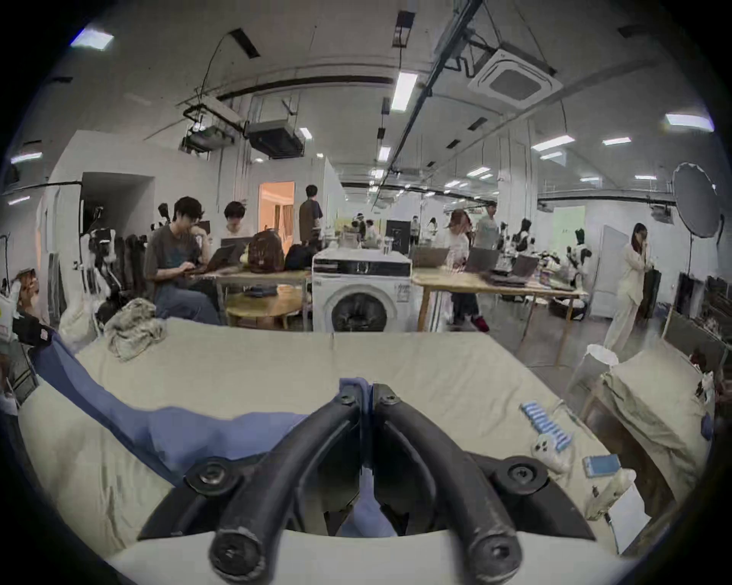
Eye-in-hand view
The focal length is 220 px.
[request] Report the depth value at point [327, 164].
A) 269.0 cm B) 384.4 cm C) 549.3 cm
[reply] C) 549.3 cm
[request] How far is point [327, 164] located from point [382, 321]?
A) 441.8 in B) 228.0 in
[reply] B) 228.0 in
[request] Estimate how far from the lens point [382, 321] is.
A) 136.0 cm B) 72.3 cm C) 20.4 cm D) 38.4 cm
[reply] A) 136.0 cm
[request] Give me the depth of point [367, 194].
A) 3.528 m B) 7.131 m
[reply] B) 7.131 m
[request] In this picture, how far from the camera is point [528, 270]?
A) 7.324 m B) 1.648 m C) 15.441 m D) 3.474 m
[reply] B) 1.648 m
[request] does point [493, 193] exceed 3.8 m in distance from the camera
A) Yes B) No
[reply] A) Yes
